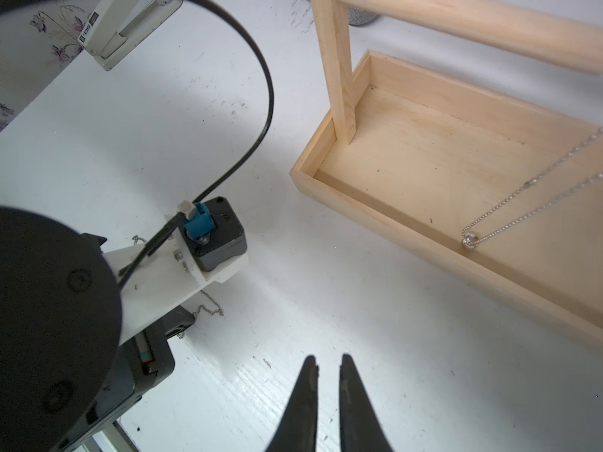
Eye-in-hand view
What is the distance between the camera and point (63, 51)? ~0.465 m
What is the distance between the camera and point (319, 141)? ~0.239 m
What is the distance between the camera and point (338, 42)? ~0.162 m
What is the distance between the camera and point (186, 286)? ~0.158 m
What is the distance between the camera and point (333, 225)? ~0.248 m
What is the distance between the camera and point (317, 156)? ~0.253 m
